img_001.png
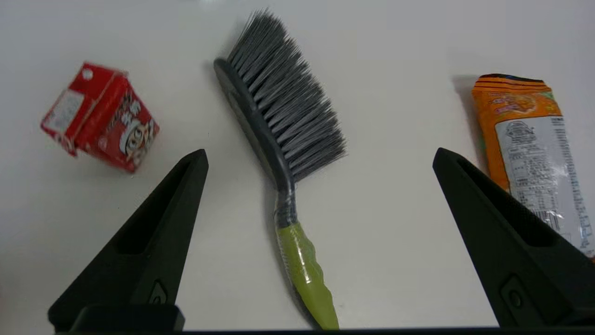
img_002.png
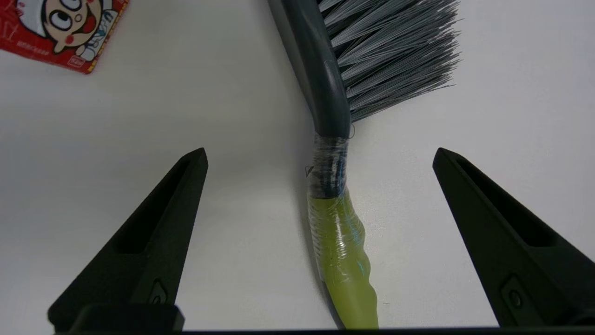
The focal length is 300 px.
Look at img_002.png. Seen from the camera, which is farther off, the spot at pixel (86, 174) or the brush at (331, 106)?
the spot at pixel (86, 174)
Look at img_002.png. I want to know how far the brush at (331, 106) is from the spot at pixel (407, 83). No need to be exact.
0.04 m
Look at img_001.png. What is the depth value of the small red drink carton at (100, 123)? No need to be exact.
0.18 m
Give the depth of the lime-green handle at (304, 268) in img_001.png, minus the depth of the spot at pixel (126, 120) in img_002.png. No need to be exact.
0.08 m
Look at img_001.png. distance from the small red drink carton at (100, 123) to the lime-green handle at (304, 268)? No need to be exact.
0.18 m
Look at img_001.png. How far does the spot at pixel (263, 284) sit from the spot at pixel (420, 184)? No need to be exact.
0.19 m
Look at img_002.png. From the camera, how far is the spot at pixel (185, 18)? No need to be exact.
0.16 m
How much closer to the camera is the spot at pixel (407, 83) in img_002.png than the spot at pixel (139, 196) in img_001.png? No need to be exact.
0.11 m
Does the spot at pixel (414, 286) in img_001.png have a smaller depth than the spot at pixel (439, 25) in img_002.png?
no
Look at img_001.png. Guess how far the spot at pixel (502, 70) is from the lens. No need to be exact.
0.38 m
